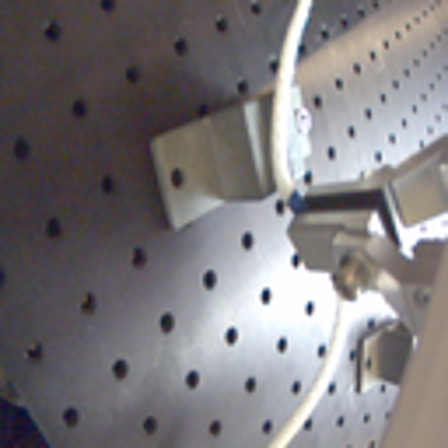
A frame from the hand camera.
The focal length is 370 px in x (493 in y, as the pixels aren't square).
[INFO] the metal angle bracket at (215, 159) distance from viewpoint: 0.156 m
